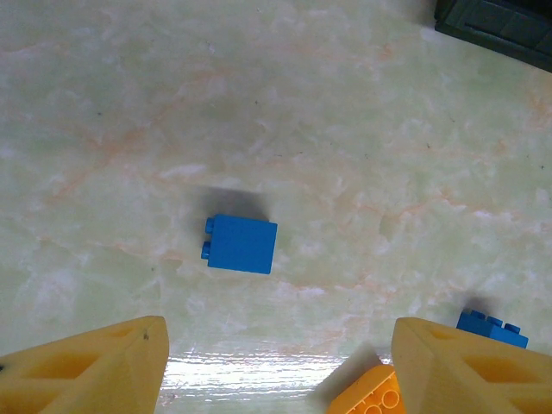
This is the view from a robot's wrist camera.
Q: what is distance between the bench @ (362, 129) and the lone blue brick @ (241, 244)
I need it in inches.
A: about 5.0 in
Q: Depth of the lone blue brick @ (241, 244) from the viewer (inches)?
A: about 8.1 in
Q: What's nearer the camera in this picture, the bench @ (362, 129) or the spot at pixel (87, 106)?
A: the spot at pixel (87, 106)
